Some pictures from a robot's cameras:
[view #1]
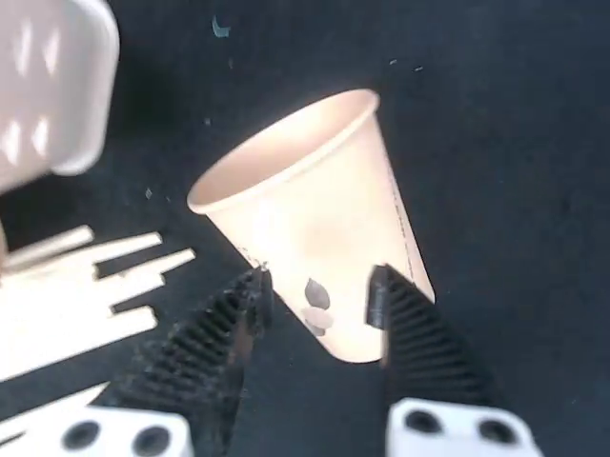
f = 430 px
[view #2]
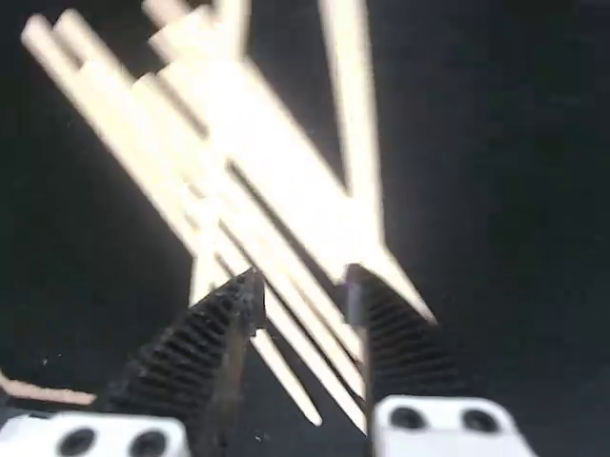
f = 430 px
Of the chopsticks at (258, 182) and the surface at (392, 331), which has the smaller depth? the surface at (392, 331)
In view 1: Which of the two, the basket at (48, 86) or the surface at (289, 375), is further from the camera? the surface at (289, 375)
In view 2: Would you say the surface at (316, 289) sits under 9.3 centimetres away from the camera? no
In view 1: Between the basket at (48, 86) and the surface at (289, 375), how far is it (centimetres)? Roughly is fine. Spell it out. sixteen centimetres
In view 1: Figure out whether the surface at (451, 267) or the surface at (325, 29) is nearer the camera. the surface at (325, 29)
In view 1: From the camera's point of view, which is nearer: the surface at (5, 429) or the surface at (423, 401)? the surface at (423, 401)
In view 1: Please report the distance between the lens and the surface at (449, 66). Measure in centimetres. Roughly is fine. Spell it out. eighteen centimetres
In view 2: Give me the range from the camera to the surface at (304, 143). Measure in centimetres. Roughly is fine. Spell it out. sixteen centimetres
